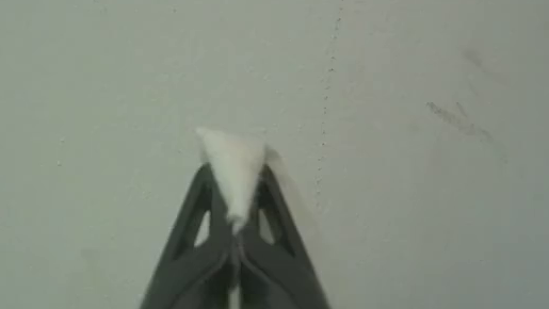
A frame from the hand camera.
point (358, 103) depth (centimetres):
20
point (147, 55) distance from viewpoint (centimetres):
19
sensor-to-point (364, 27) distance (centimetres):
20
point (534, 201) range from camera (centimetres):
22
dist point (145, 91) to point (33, 83) (centimetres):
4
